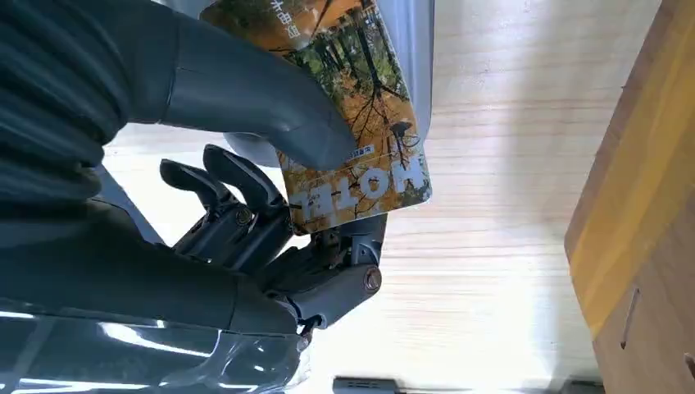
Point (616, 332) is at a depth of 14cm.
Point (233, 215) is at a depth of 16cm.
Point (642, 276) is at a depth of 12cm.
Point (388, 377) is at a depth of 37cm.
Point (383, 297) is at a depth of 28cm.
Point (655, 321) is at a depth of 12cm.
From the lens, point (586, 278) is about 17cm away.
